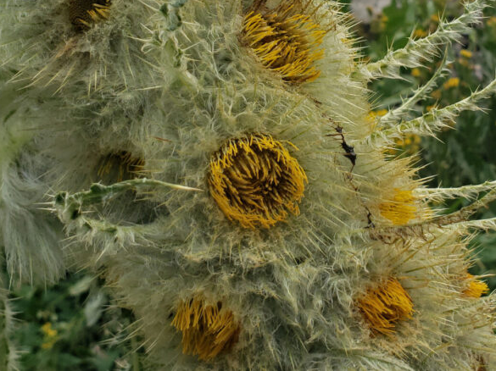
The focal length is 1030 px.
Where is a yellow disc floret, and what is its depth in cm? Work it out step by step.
Position in the image: (256, 180)
Opposite edges: (212, 157), (297, 203)
Apparent size = √((297 − 212)² + (203 − 157)²) = 97 px
Actual size ≈ 2.1 cm
Depth = focal length × actual size ÷ apparent size = 1030 × 2.1 ÷ 97 = 22.3 cm
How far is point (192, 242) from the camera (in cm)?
21.7
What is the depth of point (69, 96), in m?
0.22
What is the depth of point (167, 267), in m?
0.22
